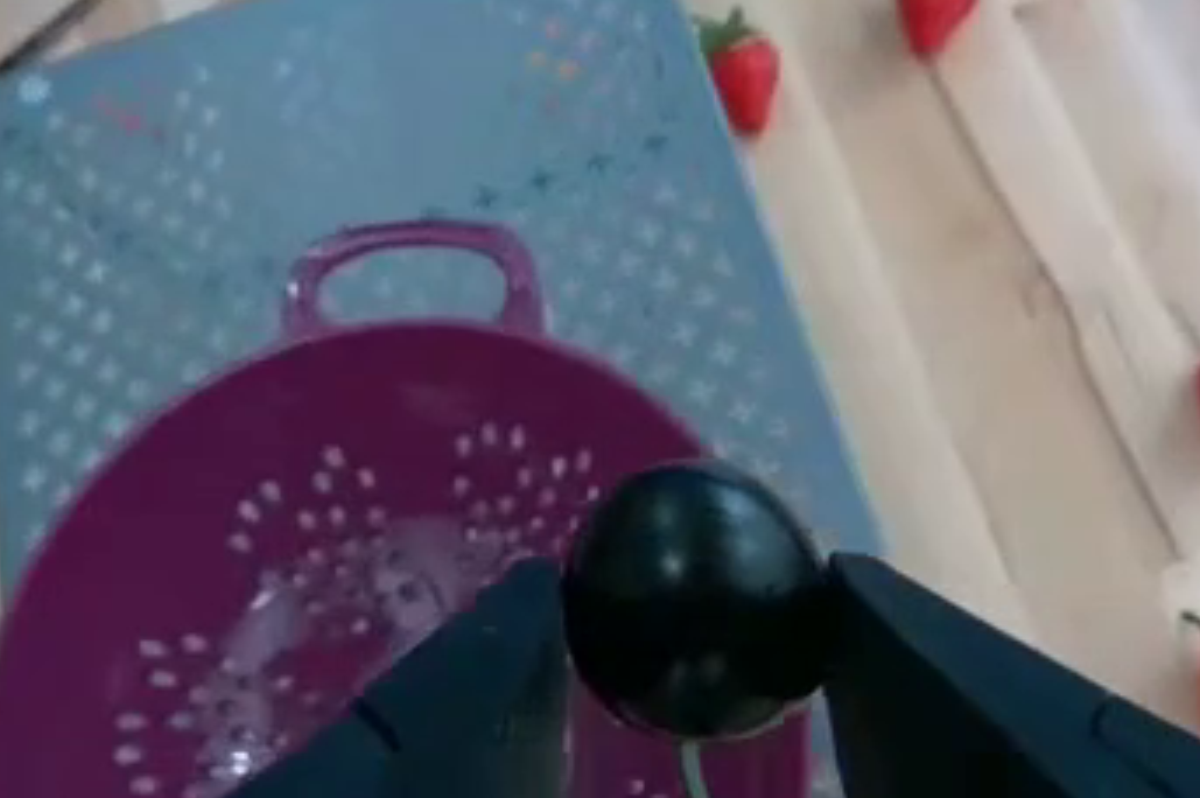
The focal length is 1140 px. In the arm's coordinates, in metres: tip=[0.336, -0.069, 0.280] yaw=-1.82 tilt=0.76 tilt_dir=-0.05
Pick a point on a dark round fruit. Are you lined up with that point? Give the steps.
Dark round fruit: pixel (690, 603)
Where the gripper would land if lowered straight down: (722, 621)
Offset right in the image ≈ -0.002 m
Offset up in the image ≈ 0.000 m
Image right, in the arm's axes = (cos(yaw), sin(yaw)) = (cos(-1.82), sin(-1.82)) = (-0.247, -0.969)
Image up, in the arm's axes = (-sin(yaw), cos(yaw)) = (0.969, -0.247)
Move = offset right × image right + offset up × image up = -0.002 × (-0.247, -0.969) + 0.000 × (0.969, -0.247) = (0.000, 0.002) m
New position = tip + move = (0.336, -0.069) + (0.000, 0.002) = (0.336, -0.067) m
Distance to move = √(0.000² + 0.002²) = 0.002 m
Lined up (within 0.02 m)? 0.002 < 0.02, so yes
